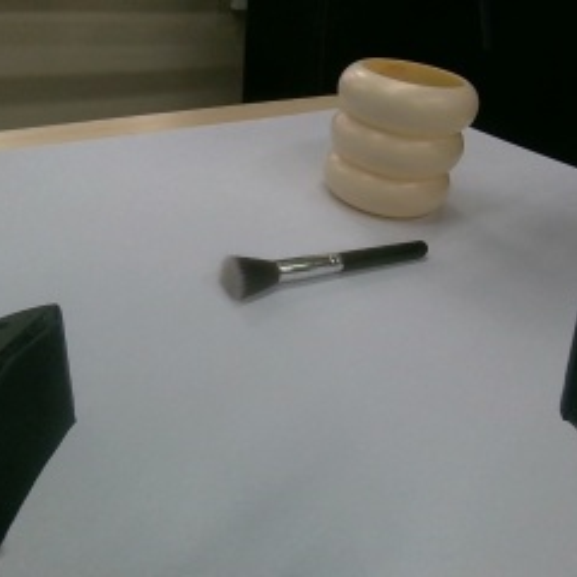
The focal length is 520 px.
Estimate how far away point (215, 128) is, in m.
0.517
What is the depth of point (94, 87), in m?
1.551
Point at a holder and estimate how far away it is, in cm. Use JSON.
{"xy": [405, 138], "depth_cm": 36.5}
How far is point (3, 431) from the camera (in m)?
0.068
